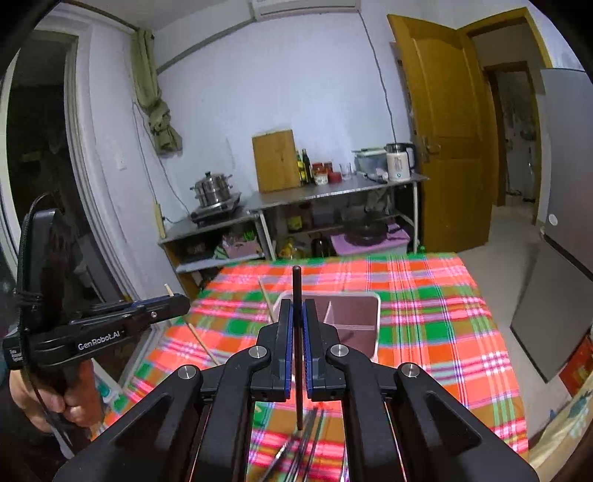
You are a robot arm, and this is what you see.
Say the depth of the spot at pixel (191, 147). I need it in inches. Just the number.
61.8

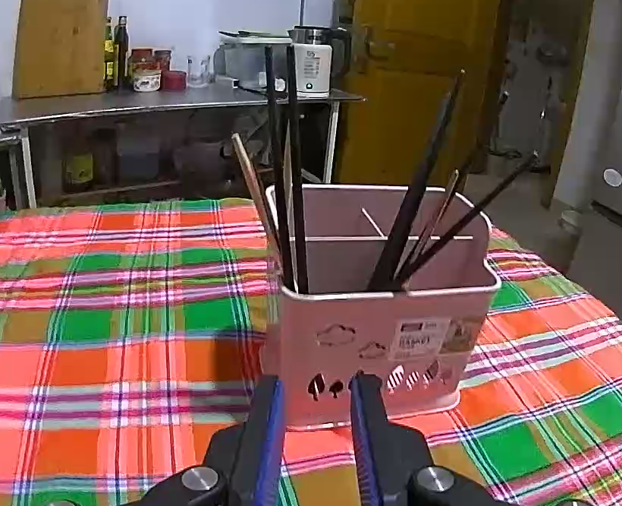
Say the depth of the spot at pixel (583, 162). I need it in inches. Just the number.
107.8

